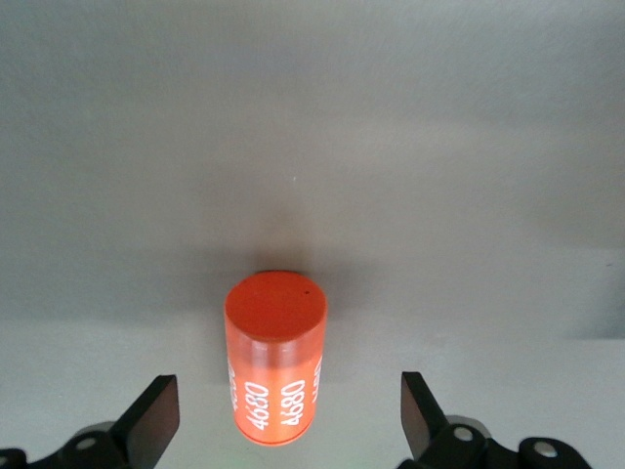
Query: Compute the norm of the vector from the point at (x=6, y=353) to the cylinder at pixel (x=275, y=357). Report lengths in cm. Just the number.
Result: 16.0
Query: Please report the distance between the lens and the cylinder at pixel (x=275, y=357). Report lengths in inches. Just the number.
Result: 6.3
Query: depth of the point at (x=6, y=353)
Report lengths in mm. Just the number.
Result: 206
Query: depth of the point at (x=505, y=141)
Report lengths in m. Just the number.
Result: 0.157
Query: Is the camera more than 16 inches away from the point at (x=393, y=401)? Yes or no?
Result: no
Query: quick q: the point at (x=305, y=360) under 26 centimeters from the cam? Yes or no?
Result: yes
